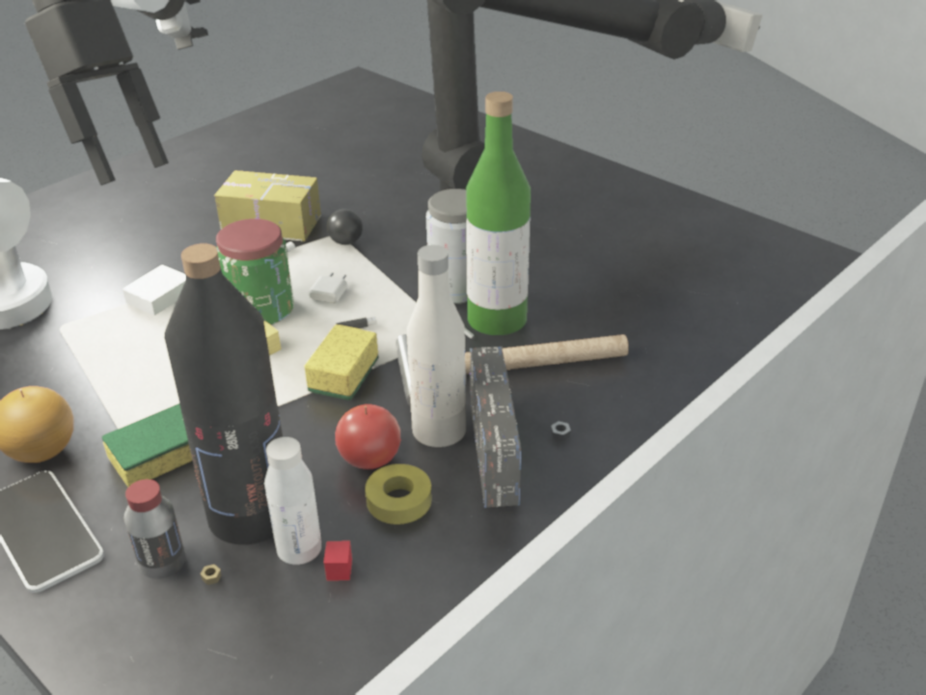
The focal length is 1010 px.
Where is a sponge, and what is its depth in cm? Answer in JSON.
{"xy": [341, 362], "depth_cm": 117.1}
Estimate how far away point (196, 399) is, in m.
0.895
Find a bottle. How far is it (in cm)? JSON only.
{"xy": [291, 503], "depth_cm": 93.4}
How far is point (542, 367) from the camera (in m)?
1.225
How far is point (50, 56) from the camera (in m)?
0.942
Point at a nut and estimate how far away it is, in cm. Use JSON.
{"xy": [560, 430], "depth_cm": 113.3}
